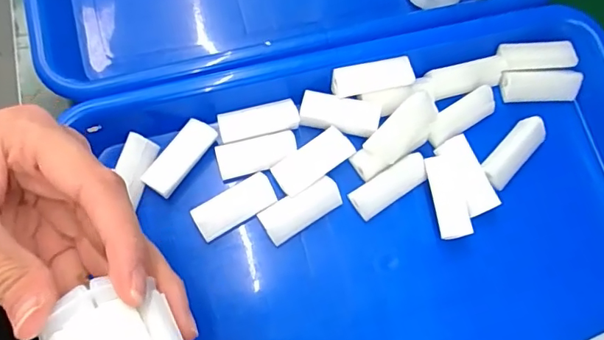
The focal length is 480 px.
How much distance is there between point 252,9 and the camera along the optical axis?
0.315 meters

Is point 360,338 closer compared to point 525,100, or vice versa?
point 360,338

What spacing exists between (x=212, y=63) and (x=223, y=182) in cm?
6.8

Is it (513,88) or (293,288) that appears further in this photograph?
(513,88)

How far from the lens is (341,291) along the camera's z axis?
266 mm

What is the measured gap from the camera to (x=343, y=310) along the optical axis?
26.4 centimetres

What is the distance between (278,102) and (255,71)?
0.077 feet

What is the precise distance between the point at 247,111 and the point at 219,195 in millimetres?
52

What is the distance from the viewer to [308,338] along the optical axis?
258 mm

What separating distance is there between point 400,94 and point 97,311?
7.87 inches

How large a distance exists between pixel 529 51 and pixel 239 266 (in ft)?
0.707

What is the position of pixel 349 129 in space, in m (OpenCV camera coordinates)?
(0.028, -0.024, 0.281)

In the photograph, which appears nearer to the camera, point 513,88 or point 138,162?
point 138,162

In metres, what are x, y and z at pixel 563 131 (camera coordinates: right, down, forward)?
(0.163, -0.024, 0.301)

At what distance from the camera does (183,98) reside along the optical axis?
268mm

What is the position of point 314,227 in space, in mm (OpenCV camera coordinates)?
(7, 33, 272)

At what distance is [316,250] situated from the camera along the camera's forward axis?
0.886 feet

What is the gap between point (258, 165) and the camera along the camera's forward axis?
0.900 ft

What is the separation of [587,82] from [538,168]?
0.067 metres

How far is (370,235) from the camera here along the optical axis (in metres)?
0.272

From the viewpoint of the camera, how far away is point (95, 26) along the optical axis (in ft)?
1.001
